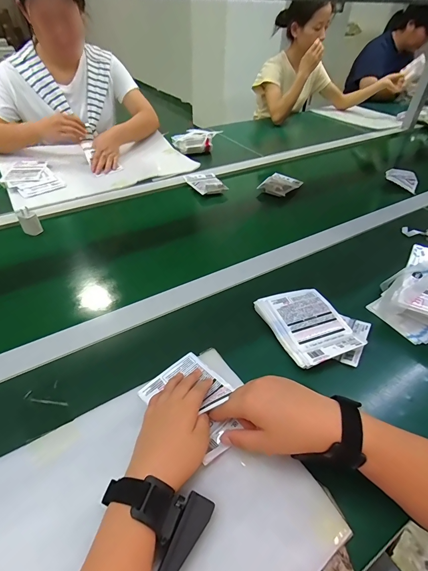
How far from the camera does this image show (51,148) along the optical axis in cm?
100.1

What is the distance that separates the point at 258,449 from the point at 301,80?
1.399 meters

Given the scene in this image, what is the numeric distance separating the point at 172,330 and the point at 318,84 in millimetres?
1512

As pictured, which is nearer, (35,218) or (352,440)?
(352,440)

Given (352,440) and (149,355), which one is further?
(149,355)

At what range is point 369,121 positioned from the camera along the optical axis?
1.387 meters

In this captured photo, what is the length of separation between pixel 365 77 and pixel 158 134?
127.7 cm

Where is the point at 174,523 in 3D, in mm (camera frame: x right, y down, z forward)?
(-38, 224, 290)

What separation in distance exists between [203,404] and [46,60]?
1.141 m

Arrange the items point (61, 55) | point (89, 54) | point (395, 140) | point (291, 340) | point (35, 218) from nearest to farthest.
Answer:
point (291, 340)
point (35, 218)
point (61, 55)
point (89, 54)
point (395, 140)

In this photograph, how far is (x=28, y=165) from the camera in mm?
918

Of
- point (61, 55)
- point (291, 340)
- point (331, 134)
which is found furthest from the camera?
point (331, 134)

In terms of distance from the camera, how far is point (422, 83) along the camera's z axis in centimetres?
127.8

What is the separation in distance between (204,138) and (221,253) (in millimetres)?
424

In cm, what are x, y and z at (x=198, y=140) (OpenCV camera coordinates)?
(-5.4, -49.8, 105.9)

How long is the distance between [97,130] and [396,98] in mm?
1541

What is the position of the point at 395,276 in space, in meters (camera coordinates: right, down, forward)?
(0.318, -0.016, 0.540)

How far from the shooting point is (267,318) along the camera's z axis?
1.698 feet

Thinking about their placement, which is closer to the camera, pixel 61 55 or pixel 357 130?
pixel 61 55

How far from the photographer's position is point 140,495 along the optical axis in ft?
0.910

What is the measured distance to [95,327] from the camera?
534mm

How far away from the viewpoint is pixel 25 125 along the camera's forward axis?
894 mm

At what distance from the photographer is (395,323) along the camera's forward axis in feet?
1.716
